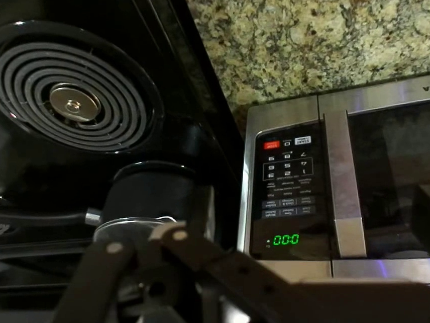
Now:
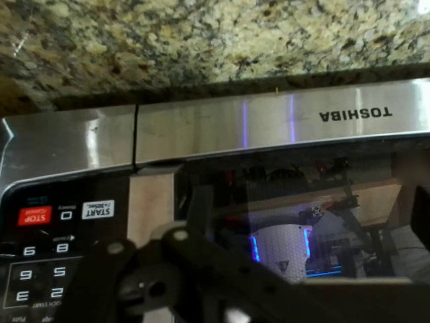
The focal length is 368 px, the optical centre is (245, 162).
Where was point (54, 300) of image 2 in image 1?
[286, 176]
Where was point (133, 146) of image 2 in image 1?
[318, 112]
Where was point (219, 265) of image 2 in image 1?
on the gripper
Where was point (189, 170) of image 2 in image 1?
[349, 120]
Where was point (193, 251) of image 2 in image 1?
on the gripper
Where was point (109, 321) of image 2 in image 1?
on the gripper
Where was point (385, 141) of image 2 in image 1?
out of view
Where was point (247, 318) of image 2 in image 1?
on the gripper
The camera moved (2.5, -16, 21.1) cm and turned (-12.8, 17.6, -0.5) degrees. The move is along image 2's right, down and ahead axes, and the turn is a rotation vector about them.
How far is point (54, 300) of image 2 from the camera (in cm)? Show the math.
In image 1: (286, 176)
Lens distortion: small
Corrected for the turn = (286, 176) rotated by (12.8, -17.6, 0.5) degrees = (171, 92)
Shift in y = 92 - 300 = -208 px
Pixels from centre = 92 - 162 = -70 px
Depth = (focal length · move down - pixels from centre · move ahead) / shift = (368 · (-16) - (-70) · 21.1) / (-208) = (-5888 - (-1477)) / (-208) = -4411 / (-208) = 21.2 cm
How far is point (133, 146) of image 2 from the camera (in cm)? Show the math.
In image 1: (318, 112)
Lens distortion: small
Corrected for the turn = (318, 112) rotated by (12.8, -17.6, 0.5) degrees = (205, 25)
Shift in y = 25 - 146 = -121 px
Pixels from centre = 25 - 162 = -137 px
Depth = (focal length · move down - pixels from centre · move ahead) / shift = (368 · (-16) - (-137) · 21.1) / (-121) = (-5888 - (-2890.7)) / (-121) = -2997.3 / (-121) = 24.8 cm
